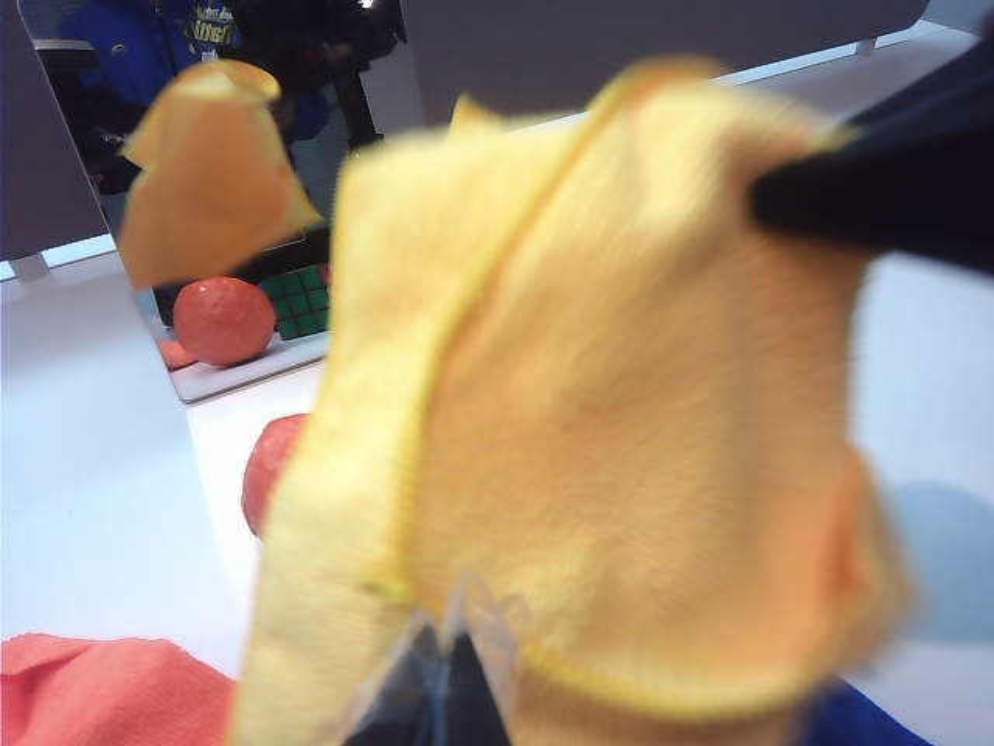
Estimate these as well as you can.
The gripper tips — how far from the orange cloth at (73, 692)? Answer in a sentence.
From the fingertips, the distance to the orange cloth at (73, 692) comes to 237 millimeters.

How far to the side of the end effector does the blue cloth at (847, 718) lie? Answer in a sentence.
I need to move sideways to line up with the blue cloth at (847, 718), and the move is 147 millimeters right.

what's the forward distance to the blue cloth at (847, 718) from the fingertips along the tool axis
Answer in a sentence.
The gripper's remaining advance to be level with the blue cloth at (847, 718) is 123 millimeters.

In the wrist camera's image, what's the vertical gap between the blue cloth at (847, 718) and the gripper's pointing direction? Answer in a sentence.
In the gripper's own frame, the blue cloth at (847, 718)'s up/down displacement from the approach line is 186 millimeters down.

